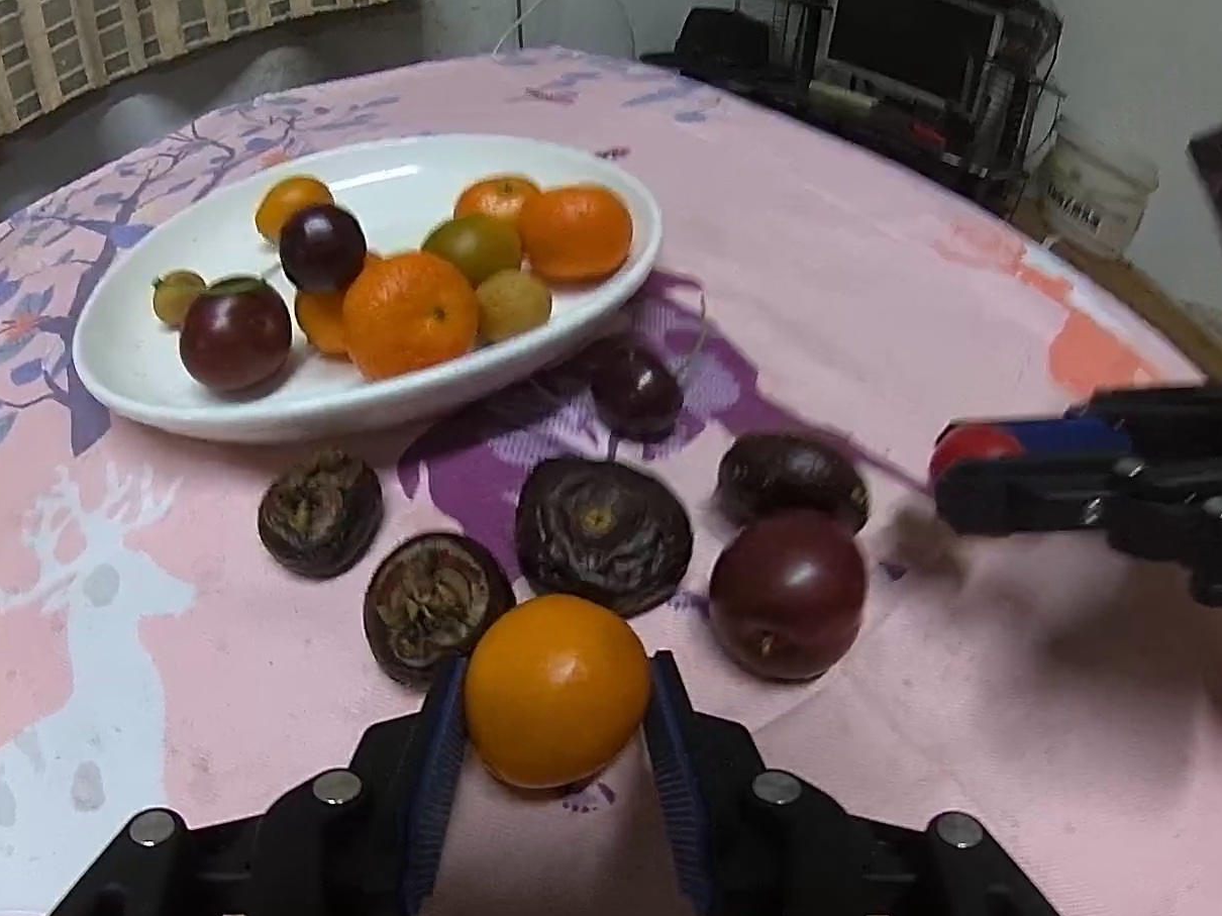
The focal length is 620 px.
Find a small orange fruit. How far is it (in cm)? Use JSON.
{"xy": [556, 693], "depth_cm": 10.1}
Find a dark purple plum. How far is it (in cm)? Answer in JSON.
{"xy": [787, 595], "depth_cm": 12.4}
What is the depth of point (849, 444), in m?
0.20
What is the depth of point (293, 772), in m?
0.13
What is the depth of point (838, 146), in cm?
39.6
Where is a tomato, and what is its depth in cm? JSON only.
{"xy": [974, 443], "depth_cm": 12.8}
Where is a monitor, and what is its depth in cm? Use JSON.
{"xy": [915, 45], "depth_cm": 91.9}
